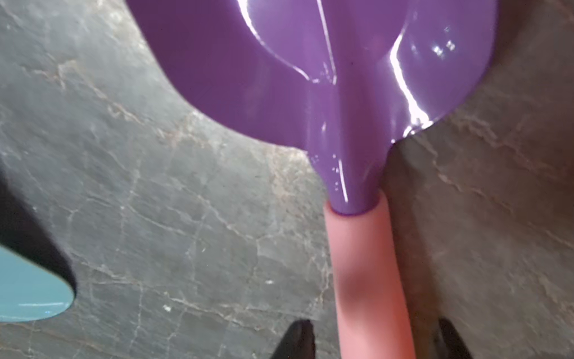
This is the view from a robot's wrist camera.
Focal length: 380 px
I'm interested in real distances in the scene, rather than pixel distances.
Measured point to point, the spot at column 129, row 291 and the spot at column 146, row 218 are 3.7 cm apart.
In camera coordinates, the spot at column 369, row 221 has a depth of 9.7 cm.
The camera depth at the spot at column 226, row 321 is 15.8 cm.
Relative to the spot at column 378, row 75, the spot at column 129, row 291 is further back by 7.4 cm.
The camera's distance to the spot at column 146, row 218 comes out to 13.5 cm.
